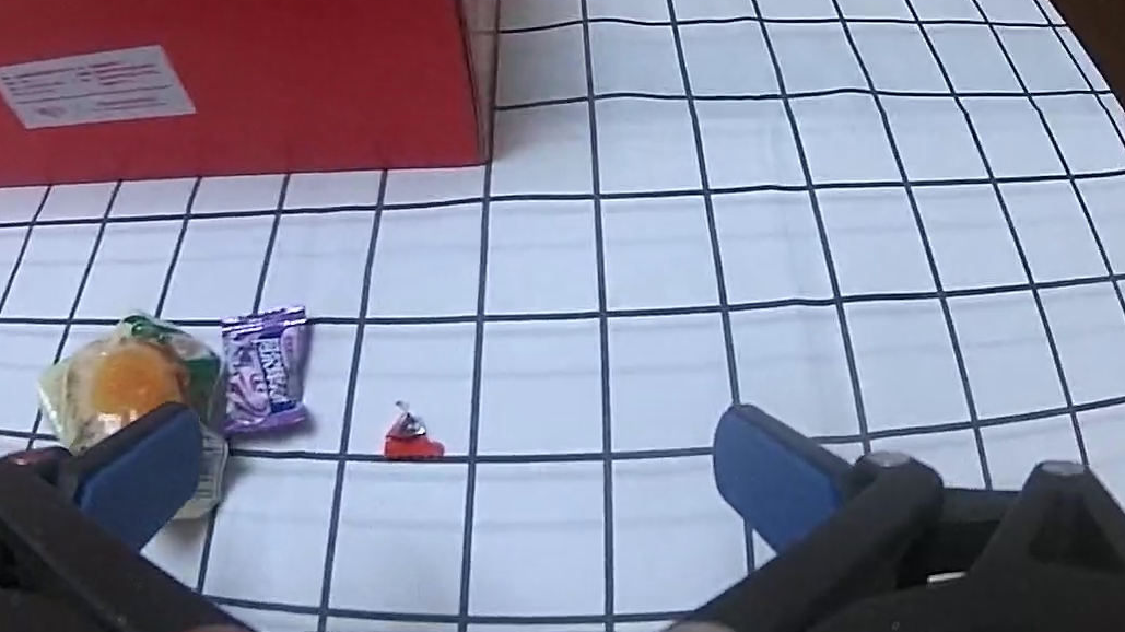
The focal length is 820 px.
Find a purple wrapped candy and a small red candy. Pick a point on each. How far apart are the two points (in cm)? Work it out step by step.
Purple wrapped candy: at (261, 372), depth ≈ 24.6 cm
Small red candy: at (414, 440), depth ≈ 23.5 cm
Gap across the image ≈ 5.2 cm
Depth gap = 24.6 − 23.5 = 1.1 cm
Total distance = √(gap across the image² + depth gap²) = √(5.2² + 1.1²) = 5.3 cm
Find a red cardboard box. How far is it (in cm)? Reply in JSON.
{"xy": [215, 56], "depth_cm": 25.8}
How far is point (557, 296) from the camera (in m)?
0.26
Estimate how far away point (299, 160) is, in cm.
30.3
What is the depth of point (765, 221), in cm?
26.6
